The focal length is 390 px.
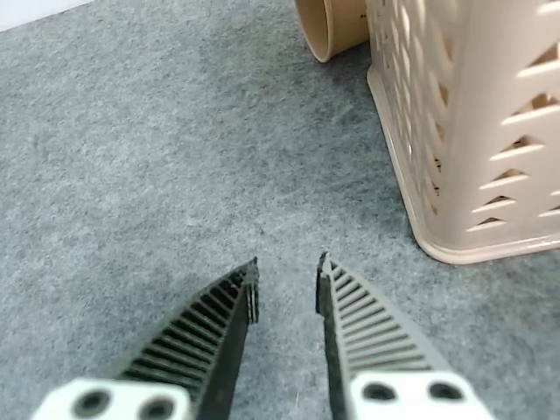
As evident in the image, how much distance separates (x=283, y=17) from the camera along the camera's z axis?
1.024ft

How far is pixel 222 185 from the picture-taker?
0.766 ft

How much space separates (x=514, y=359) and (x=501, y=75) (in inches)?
4.50

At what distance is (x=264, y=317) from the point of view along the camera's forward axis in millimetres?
185

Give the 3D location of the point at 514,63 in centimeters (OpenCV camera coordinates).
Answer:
(5.1, -3.1, 8.6)

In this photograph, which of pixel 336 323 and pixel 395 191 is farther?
pixel 395 191

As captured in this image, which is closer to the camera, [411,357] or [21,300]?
[411,357]

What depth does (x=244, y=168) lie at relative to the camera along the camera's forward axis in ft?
0.777

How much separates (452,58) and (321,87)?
168mm

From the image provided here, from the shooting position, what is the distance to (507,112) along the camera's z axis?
98 mm

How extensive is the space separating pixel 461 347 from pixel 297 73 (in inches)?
7.67

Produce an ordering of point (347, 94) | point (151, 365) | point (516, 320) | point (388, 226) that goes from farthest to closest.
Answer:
point (347, 94)
point (388, 226)
point (516, 320)
point (151, 365)

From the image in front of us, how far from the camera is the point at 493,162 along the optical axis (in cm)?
11.5

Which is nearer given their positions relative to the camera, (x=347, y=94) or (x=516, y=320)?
(x=516, y=320)

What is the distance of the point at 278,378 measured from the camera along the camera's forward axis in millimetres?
169

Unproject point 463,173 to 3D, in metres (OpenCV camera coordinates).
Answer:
(0.057, -0.011, 0.121)

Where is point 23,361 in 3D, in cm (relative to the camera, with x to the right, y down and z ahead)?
(-13.2, 7.9, 20.4)

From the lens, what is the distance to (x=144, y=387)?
0.075 meters

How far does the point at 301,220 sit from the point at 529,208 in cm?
10.2

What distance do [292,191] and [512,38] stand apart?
0.147 meters

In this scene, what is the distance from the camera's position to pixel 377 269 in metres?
0.184

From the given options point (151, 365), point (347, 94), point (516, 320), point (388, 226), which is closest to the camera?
point (151, 365)

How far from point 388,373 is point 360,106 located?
190 millimetres
